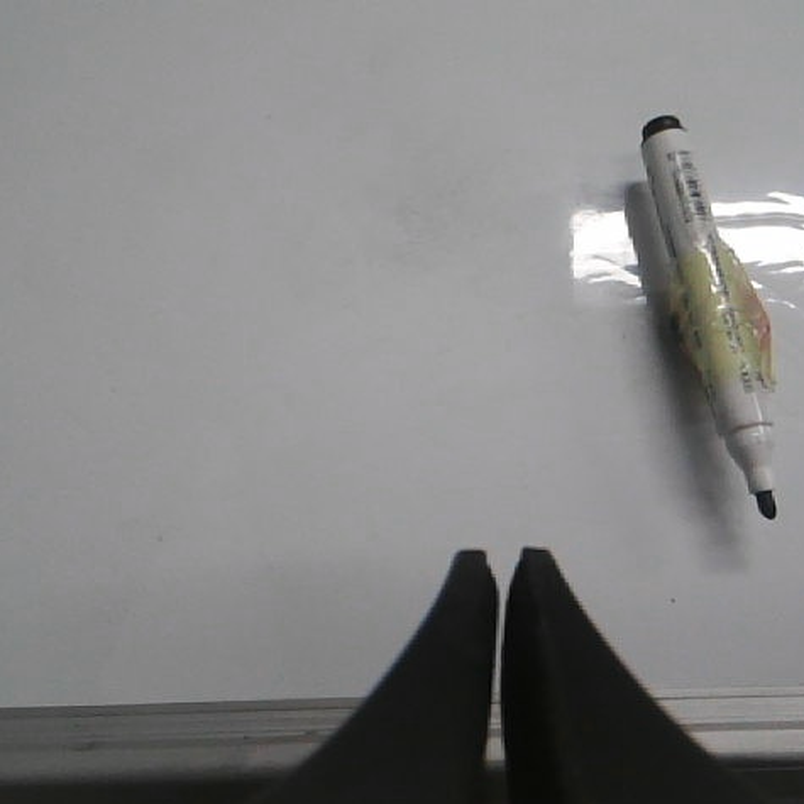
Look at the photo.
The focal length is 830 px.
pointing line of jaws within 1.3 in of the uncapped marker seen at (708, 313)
no
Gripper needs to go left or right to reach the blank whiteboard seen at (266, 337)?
left
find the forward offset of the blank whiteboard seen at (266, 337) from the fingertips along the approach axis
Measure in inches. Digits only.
6.3
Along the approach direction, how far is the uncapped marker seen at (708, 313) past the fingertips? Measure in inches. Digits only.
5.4
